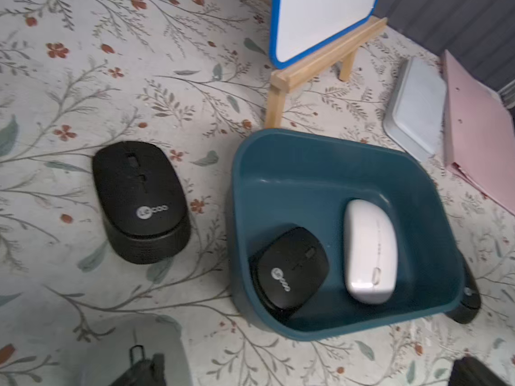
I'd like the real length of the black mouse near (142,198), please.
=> About 9.6 centimetres.
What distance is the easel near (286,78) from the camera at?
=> About 27.0 centimetres.
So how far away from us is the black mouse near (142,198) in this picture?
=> About 22.4 centimetres.
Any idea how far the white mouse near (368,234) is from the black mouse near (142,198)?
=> About 21.0 centimetres.
